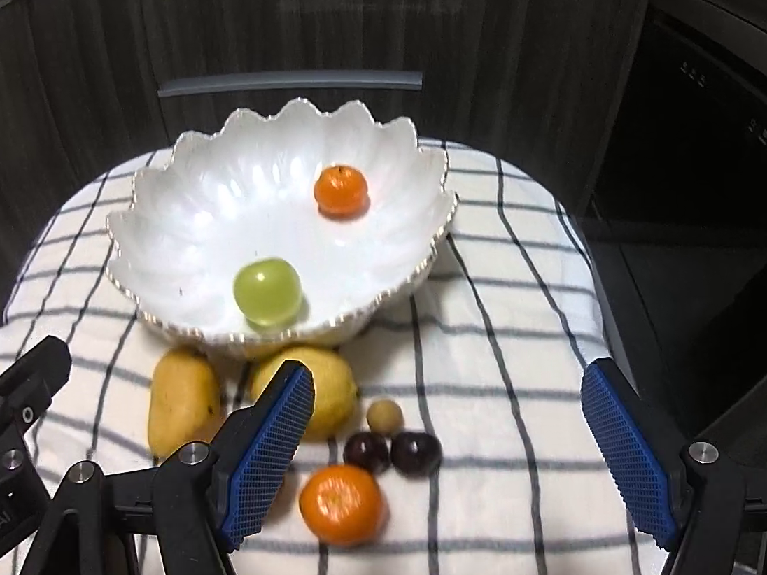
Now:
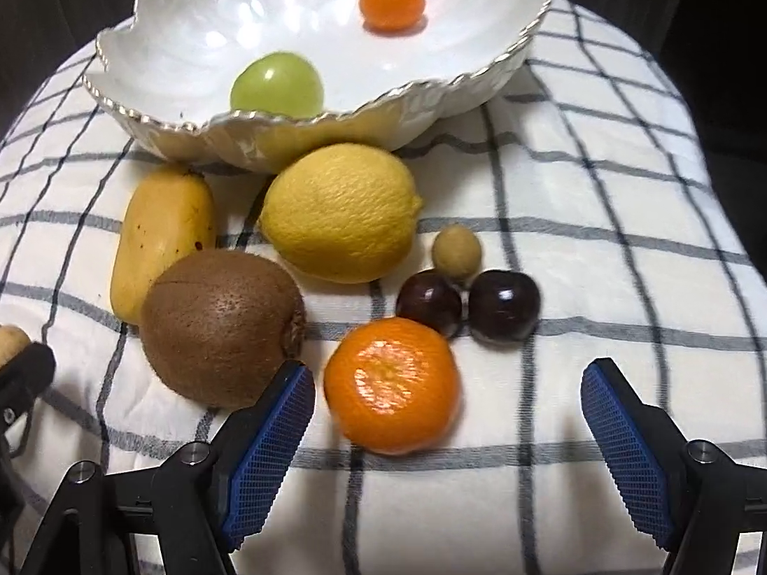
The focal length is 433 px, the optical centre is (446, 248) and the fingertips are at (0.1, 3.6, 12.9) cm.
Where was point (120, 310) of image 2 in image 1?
[157, 450]
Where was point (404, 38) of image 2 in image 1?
[351, 223]
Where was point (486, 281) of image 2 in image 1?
[401, 438]
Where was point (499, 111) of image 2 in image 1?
[421, 295]
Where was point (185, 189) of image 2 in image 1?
[196, 368]
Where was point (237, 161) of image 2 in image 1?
[232, 356]
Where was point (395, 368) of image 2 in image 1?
[341, 495]
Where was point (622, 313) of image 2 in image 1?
[506, 451]
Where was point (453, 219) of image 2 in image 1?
[384, 388]
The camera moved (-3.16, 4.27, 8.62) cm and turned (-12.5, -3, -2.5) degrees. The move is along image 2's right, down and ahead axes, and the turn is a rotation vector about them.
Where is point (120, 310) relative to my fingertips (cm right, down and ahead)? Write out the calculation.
In image 1: (157, 450)
Lens distortion: too large to triangulate
Depth by eye: about 14.1 cm
Right of the camera: about -13.6 cm
Down from the camera: about 2.6 cm
From the fingertips = (right, down, depth) - fingertips = (-13.6, 2.6, 14.1) - (0.1, 3.6, 12.9) = (-13.7, -1.0, 1.2) cm
Would closing now pinch that exact spot? no
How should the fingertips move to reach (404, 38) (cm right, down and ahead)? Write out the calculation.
In image 1: (351, 223)
Lens distortion: too large to triangulate
Depth by eye: about 28.3 cm
Right of the camera: about -3.0 cm
Down from the camera: about -15.1 cm
From the fingertips = (right, down, depth) - fingertips = (-3.0, -15.1, 28.3) - (0.1, 3.6, 12.9) = (-3.1, -18.7, 15.4) cm
Would closing now pinch that exact spot? no
